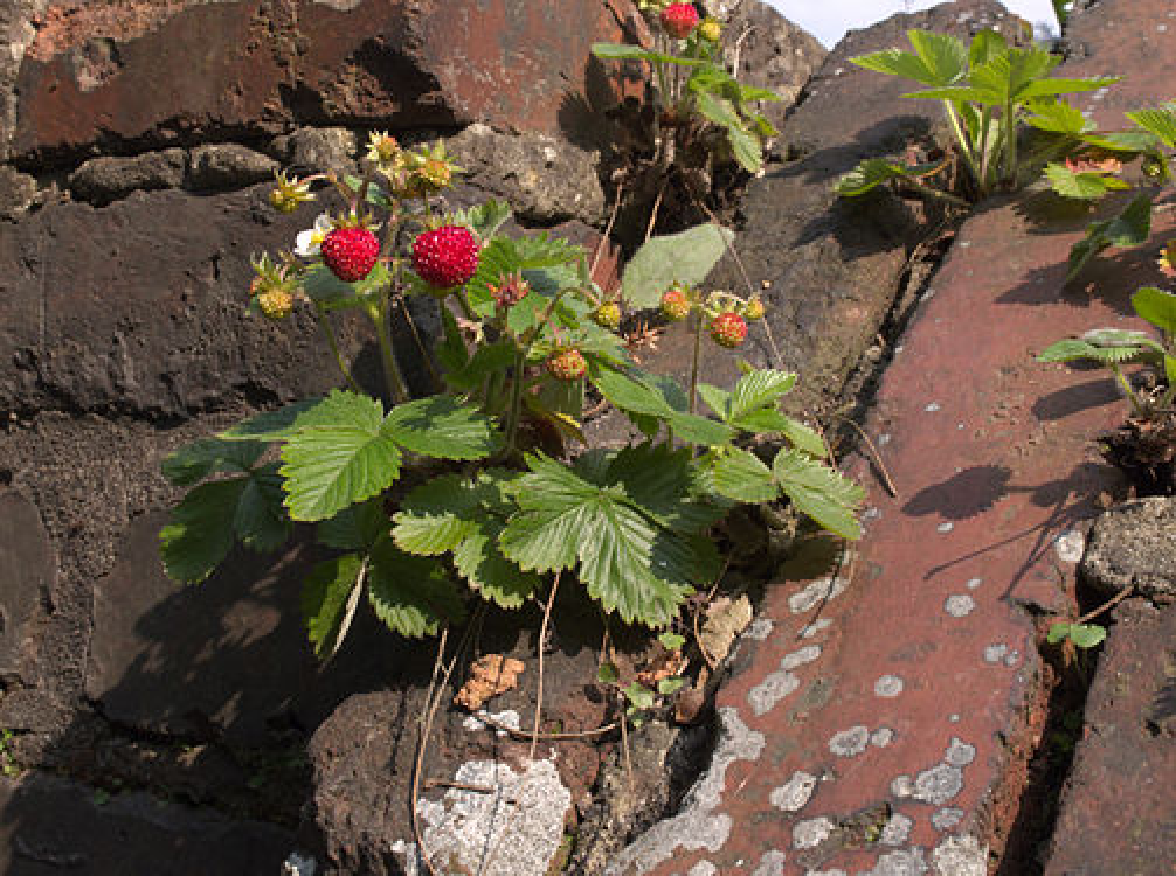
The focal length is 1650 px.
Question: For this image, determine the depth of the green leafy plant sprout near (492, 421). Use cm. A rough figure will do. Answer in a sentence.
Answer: Looking through the camera, the green leafy plant sprout near (492, 421) is about 42 cm away.

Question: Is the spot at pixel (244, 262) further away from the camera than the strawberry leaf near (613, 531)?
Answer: Yes

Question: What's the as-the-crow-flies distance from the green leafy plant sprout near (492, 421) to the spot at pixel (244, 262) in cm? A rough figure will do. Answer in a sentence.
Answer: The distance from the green leafy plant sprout near (492, 421) to the spot at pixel (244, 262) is 13 cm.

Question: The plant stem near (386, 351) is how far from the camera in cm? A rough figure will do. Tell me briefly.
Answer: The depth of the plant stem near (386, 351) is 43 cm.

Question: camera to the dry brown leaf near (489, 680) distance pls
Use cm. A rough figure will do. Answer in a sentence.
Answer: The dry brown leaf near (489, 680) appears at a camera distance of 41 cm.

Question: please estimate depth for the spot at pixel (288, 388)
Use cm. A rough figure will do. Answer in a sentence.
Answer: Along the camera's viewing axis, the spot at pixel (288, 388) is 49 cm out.

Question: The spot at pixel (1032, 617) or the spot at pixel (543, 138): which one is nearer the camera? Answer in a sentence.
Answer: Of the spot at pixel (1032, 617) and the spot at pixel (543, 138), the camera is closer to the spot at pixel (1032, 617).

